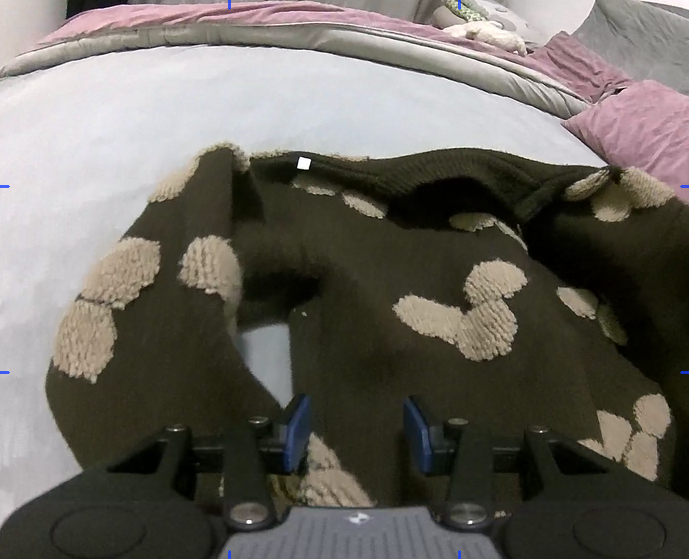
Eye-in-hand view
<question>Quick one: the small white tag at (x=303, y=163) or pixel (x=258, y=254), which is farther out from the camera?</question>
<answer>small white tag at (x=303, y=163)</answer>
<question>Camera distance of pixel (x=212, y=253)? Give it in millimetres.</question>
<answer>168</answer>
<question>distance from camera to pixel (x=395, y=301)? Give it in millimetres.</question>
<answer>225</answer>
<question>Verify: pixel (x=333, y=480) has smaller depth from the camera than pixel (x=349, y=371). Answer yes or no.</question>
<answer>Yes.</answer>
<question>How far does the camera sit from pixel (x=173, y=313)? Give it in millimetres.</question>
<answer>158</answer>
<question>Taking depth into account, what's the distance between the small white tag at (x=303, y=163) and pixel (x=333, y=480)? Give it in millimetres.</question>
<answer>244</answer>
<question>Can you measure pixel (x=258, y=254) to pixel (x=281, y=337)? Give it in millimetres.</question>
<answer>48</answer>
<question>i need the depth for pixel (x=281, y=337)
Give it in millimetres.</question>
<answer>206</answer>
